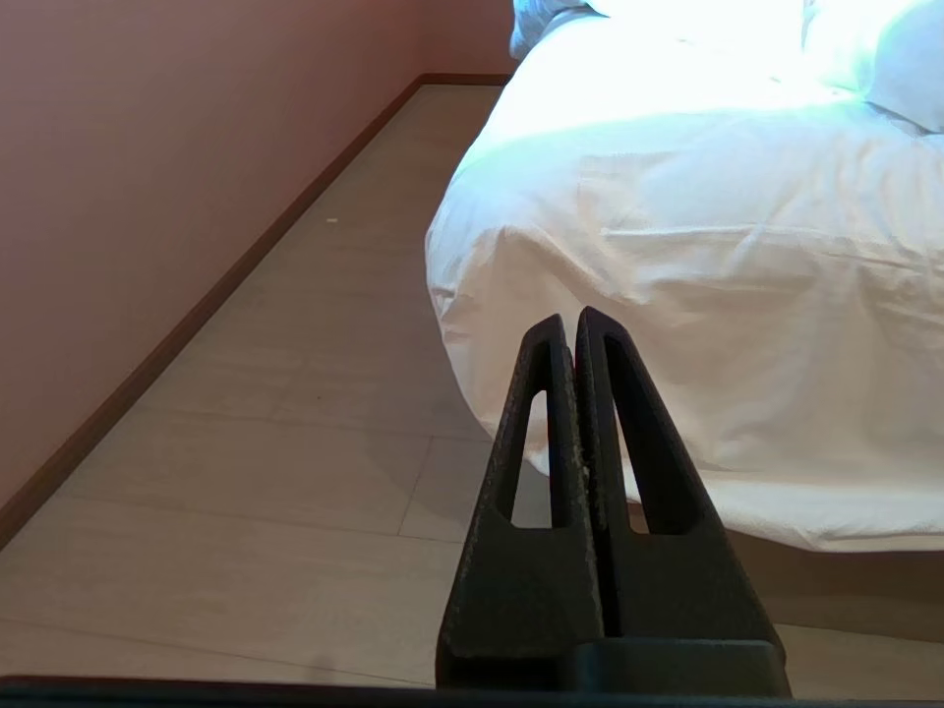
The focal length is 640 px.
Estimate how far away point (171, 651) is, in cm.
73.7
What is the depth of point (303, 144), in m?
1.56
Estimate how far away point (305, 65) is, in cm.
153.2
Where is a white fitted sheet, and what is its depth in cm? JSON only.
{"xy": [865, 276], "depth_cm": 44.3}
